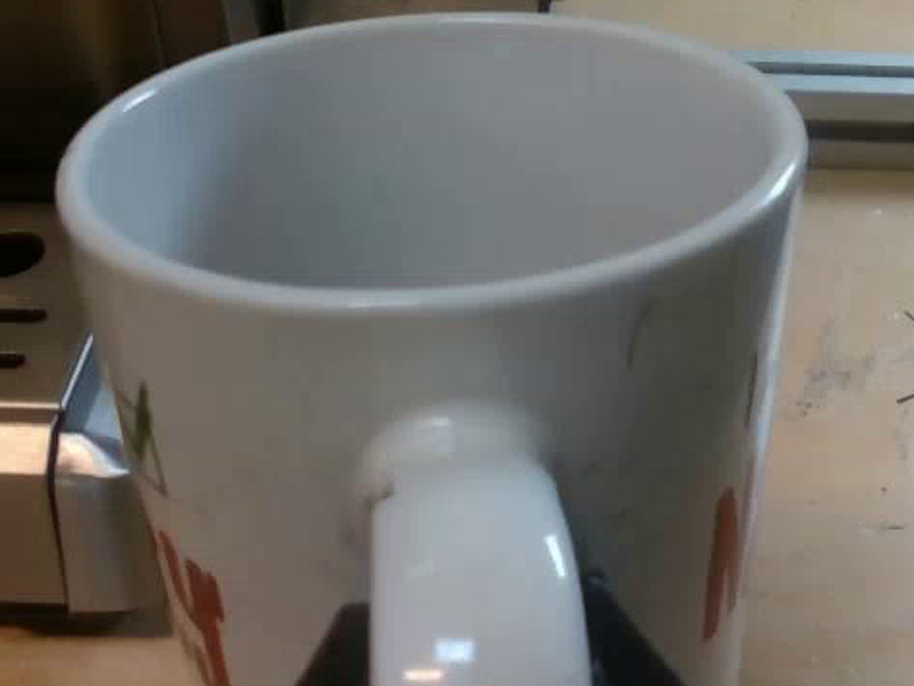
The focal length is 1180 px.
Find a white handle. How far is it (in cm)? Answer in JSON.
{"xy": [482, 669], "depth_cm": 8.4}
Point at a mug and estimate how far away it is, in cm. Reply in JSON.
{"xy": [387, 269], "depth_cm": 17.5}
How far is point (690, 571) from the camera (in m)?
0.142
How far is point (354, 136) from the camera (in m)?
0.166
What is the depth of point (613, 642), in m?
0.093
